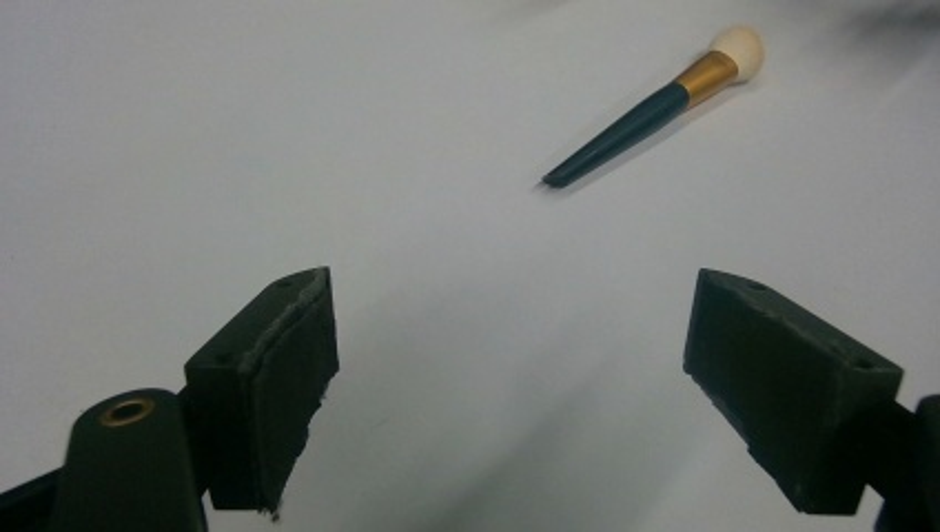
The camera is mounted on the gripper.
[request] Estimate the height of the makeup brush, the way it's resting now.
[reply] 0.9 inches
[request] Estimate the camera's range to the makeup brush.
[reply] 10.7 inches
